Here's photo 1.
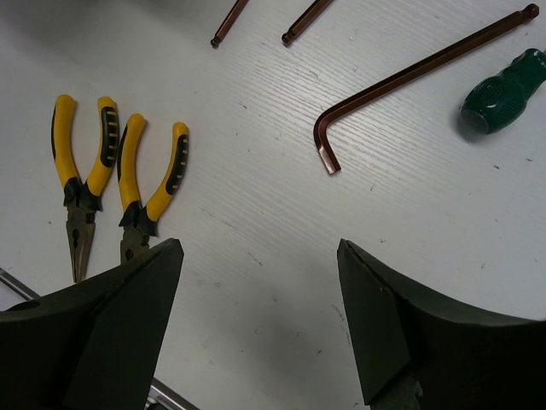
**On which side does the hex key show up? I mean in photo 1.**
right

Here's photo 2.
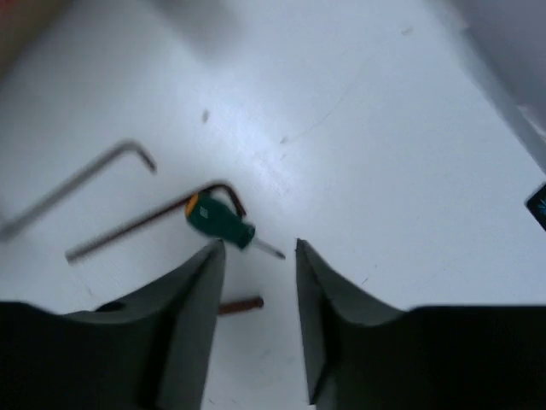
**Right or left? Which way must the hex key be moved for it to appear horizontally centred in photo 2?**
right

